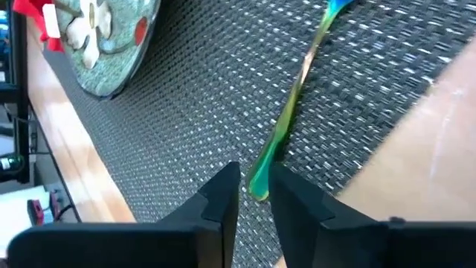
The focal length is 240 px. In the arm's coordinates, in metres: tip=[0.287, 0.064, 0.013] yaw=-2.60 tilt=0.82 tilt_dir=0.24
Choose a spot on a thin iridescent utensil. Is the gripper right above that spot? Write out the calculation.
Thin iridescent utensil: pixel (258, 173)
Spot straight below the gripper: (284, 168)
Gap right in the image ≈ -0.015 m
Gap up in the image ≈ -0.006 m
Image right, in the arm's axes = (cos(yaw), sin(yaw)) = (cos(-2.60), sin(-2.60)) = (-0.857, -0.516)
Image up, in the arm's axes = (-sin(yaw), cos(yaw)) = (0.516, -0.857)
Move = gap right * image right + gap up * image up = -0.015 * (-0.857, -0.516) + (-0.006) * (0.516, -0.857) = (0.010, 0.013) m
New position = tip + move = (0.287, 0.064) + (0.010, 0.013) = (0.297, 0.077) m
Length of the move = sqrt(0.010^2 + 0.013^2) = 0.016 m
Lined up (within 0.02 m)? 0.016 < 0.02, so yes
